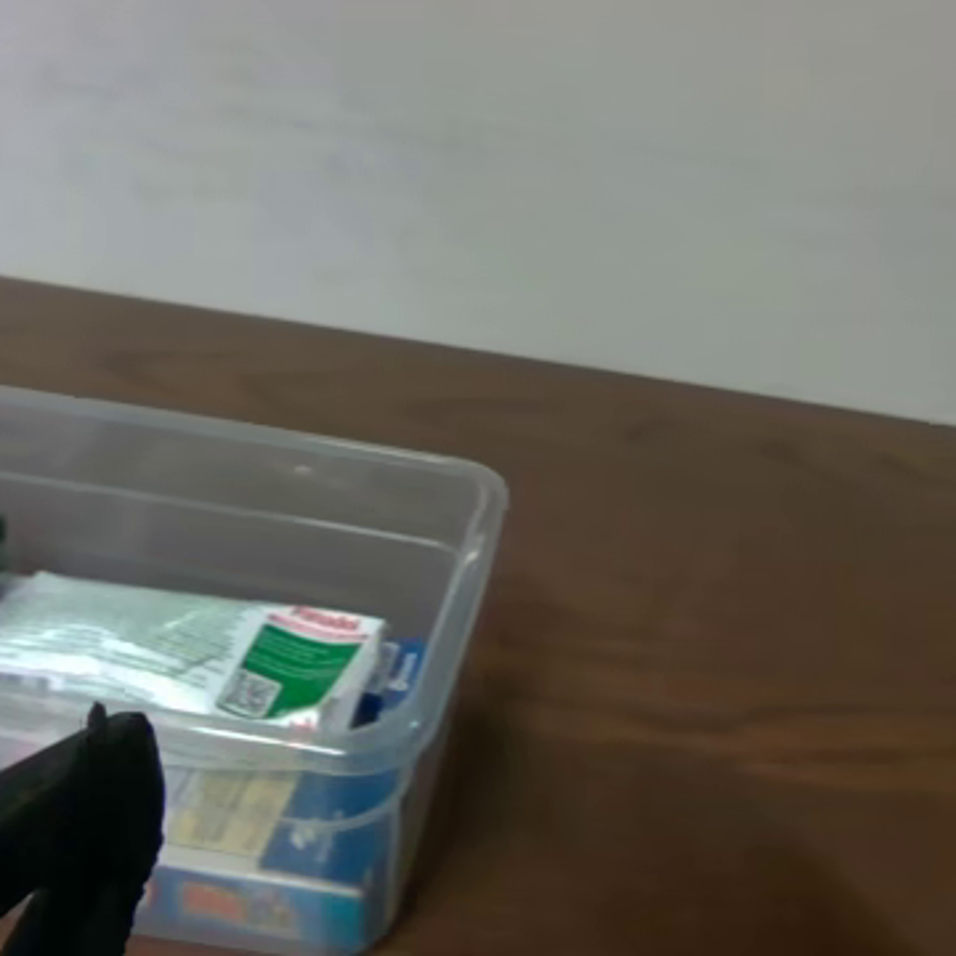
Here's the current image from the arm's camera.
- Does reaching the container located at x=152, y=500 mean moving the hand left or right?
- Easy: left.
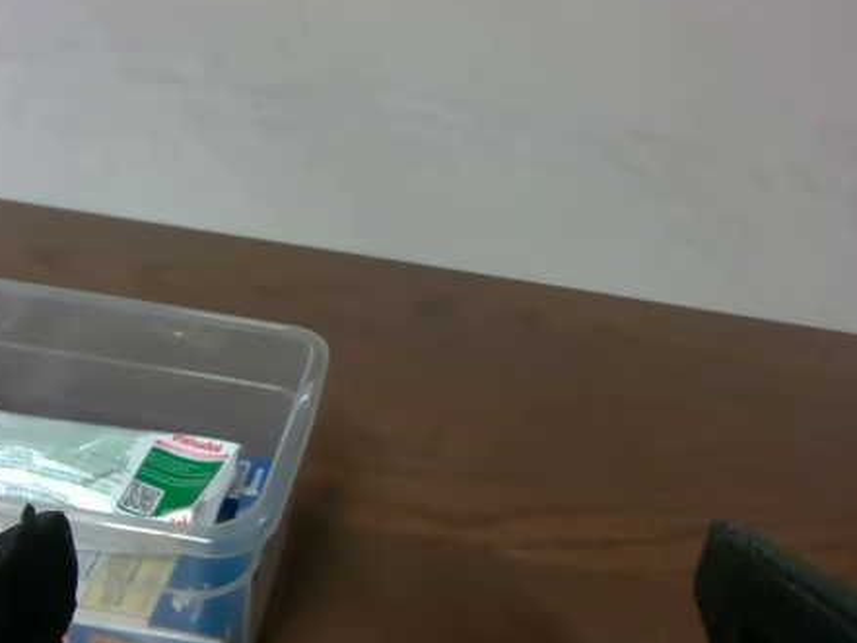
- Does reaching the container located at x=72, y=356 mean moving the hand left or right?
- Easy: left.
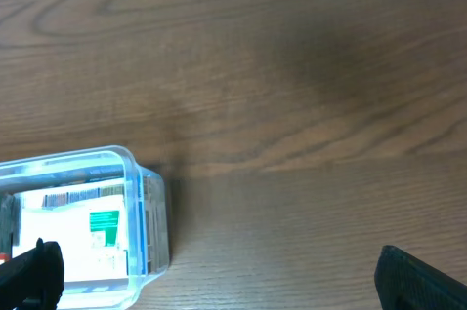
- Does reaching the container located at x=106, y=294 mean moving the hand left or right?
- Easy: left.
